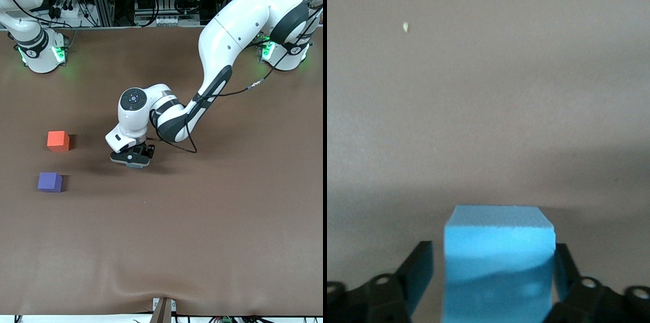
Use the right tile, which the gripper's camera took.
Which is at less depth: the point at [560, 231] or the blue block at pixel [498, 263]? blue block at pixel [498, 263]
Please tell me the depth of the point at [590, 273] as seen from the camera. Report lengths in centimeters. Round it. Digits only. 19
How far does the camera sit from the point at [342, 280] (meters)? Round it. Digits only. 0.18
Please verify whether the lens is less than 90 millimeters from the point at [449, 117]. no
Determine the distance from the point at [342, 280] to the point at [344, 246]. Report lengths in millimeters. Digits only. 24
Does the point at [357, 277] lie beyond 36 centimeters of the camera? no
